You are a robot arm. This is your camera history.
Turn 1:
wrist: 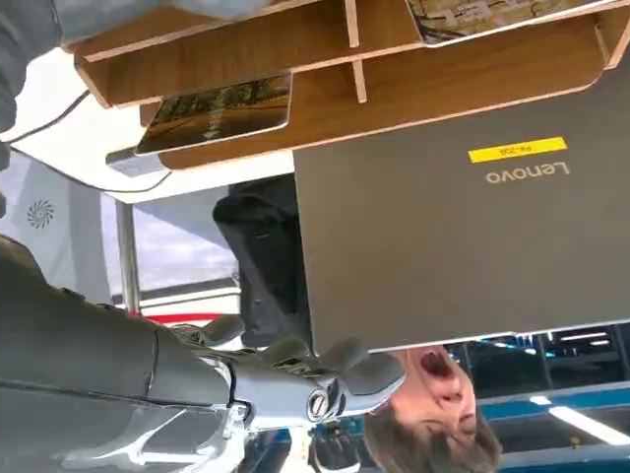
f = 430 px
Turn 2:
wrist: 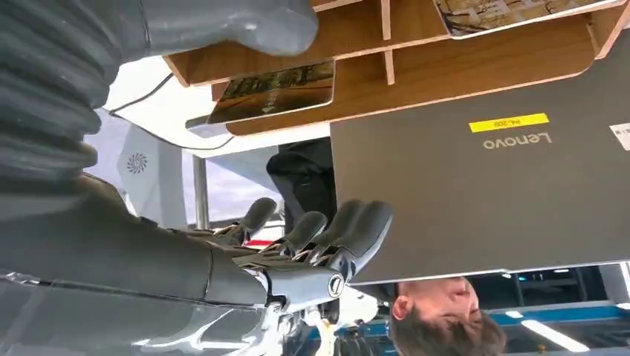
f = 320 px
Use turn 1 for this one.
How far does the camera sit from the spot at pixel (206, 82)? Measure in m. 0.163
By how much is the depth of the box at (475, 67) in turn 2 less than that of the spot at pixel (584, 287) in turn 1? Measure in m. 0.117
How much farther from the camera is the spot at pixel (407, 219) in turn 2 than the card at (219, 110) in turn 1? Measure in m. 0.131
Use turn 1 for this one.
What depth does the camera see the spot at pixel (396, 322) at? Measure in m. 0.283
